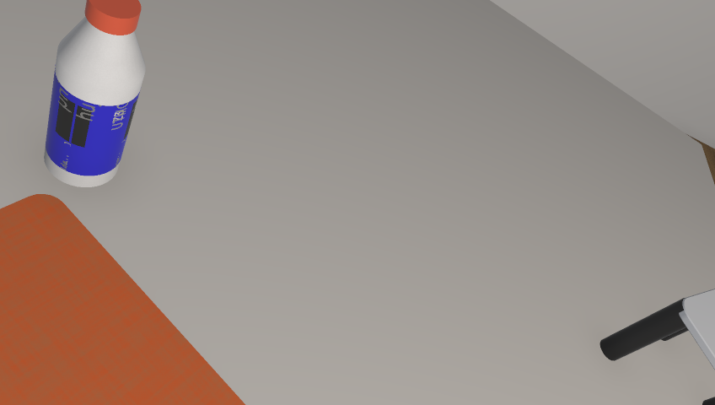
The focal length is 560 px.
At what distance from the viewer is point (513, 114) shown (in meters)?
0.822

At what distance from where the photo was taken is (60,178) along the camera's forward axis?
0.423 metres

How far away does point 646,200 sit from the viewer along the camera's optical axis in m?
0.867

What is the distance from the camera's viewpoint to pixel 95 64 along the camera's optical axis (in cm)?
34.7

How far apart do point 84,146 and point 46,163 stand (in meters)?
0.052

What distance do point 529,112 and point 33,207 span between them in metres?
0.681

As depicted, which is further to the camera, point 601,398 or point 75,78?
point 601,398

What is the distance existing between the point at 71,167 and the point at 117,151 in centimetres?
3.4

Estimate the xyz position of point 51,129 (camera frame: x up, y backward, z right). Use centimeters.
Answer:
(5.1, -39.5, -21.5)

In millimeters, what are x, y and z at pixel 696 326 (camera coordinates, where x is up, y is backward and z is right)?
(-117, -533, 323)

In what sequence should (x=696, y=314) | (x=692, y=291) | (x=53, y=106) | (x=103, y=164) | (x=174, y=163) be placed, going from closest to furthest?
1. (x=53, y=106)
2. (x=103, y=164)
3. (x=174, y=163)
4. (x=696, y=314)
5. (x=692, y=291)

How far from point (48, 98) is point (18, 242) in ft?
0.456

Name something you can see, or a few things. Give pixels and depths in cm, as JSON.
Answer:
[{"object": "bottle", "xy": [94, 94], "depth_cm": 35.8}]

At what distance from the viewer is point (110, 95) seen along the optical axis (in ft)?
1.190

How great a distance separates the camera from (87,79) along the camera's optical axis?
35.0 centimetres

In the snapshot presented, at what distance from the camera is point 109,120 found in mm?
381

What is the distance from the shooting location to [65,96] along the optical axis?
364 mm

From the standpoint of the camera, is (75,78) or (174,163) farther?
(174,163)
